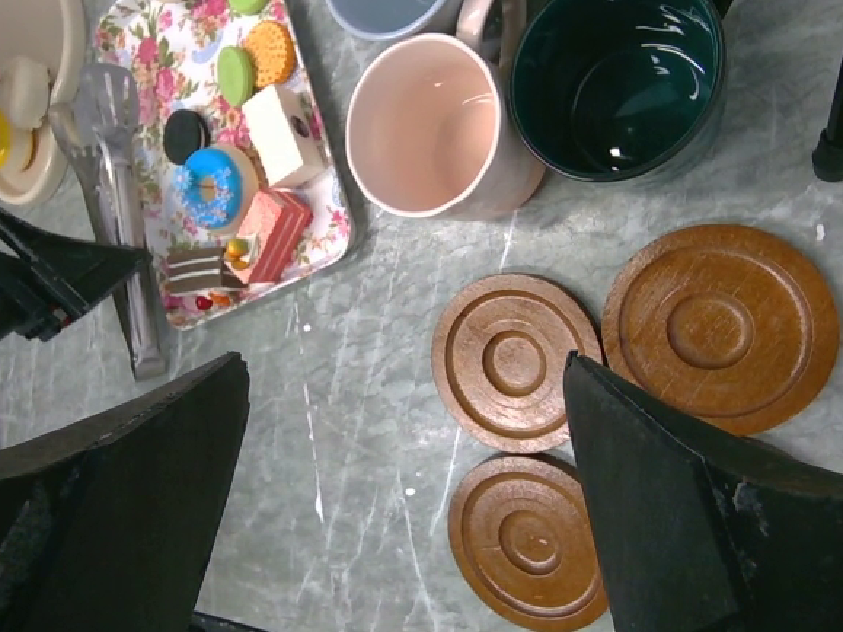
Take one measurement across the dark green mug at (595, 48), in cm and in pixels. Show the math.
Real span ≈ 8.5 cm
Endpoints: (526, 33), (725, 76)
Span in the image = √((725 − 526)² + (76 − 33)²) = 204 px
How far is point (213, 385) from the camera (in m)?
0.124
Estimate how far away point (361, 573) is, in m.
0.428
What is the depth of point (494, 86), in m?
0.256
